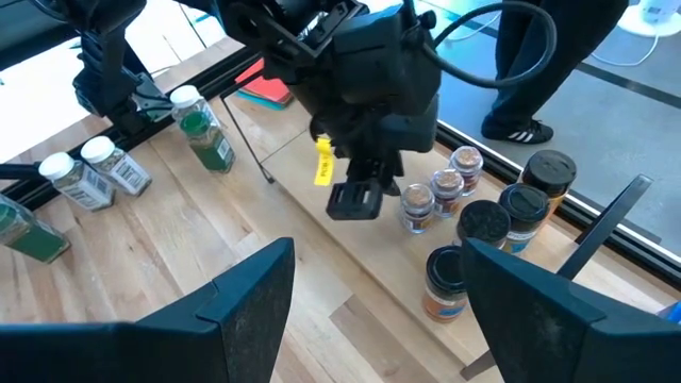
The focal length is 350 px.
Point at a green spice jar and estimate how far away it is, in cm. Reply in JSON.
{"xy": [29, 237], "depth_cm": 50.5}
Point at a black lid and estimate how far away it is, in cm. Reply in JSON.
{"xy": [549, 173], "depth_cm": 33.1}
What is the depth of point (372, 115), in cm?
31.1
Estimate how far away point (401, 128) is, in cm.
31.8
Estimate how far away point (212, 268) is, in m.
0.50
